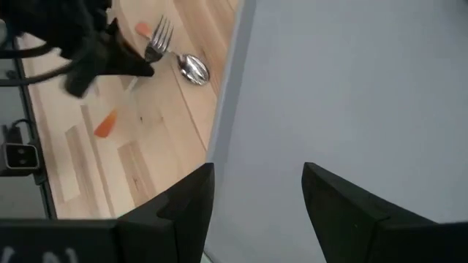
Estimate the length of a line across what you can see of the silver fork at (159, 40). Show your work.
Physical size ≈ 3.1 cm
Edges: (151, 37), (169, 45)
Size in the image = √((169 − 151)² + (45 − 37)²) = 20 px
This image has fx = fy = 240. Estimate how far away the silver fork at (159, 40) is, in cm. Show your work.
Distance = focal length × physical size / size in the image = 240 × 3.1 / 20 = 37.2 cm
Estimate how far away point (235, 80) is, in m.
0.320
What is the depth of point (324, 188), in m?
0.085
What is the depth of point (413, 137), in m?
0.261
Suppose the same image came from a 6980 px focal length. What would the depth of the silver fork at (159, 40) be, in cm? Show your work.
Distance = focal length × physical size / size in the image = 6980 × 3.1 / 20 = 1081.9 cm
